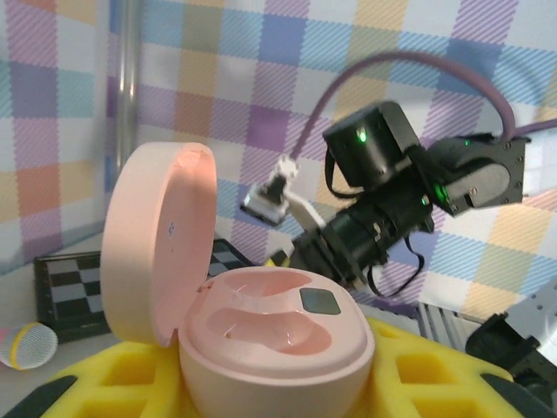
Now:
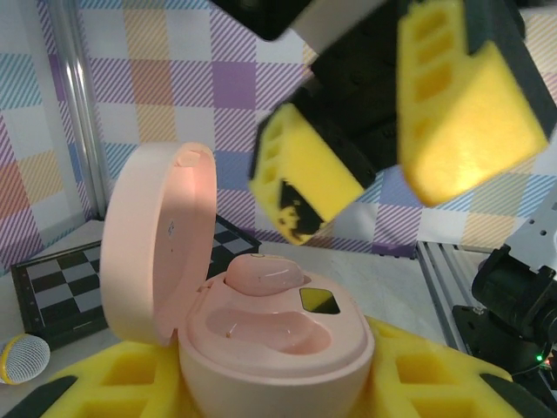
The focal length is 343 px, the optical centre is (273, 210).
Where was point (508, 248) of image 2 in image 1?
[506, 315]
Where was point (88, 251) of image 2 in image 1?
hidden
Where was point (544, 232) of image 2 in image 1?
[540, 307]
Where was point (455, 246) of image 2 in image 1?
[455, 314]
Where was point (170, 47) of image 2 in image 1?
[215, 86]
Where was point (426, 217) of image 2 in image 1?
[429, 280]
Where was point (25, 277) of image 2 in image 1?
[45, 271]
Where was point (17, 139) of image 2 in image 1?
[64, 145]
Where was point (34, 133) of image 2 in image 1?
[79, 142]
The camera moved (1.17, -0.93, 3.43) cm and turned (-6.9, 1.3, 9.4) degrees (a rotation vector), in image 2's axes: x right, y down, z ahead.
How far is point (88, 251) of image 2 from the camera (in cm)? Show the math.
In image 1: hidden, so can't triangulate
Depth by eye ≈ 57.2 cm
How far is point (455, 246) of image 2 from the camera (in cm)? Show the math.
In image 1: (455, 314)
Lens distortion: small
Corrected for the turn = (455, 314) rotated by (6.9, -1.3, -9.4) degrees = (452, 240)
Disparity in y = 240 - 246 = -6 px, too small to triangulate
Depth by eye ≈ 70.2 cm
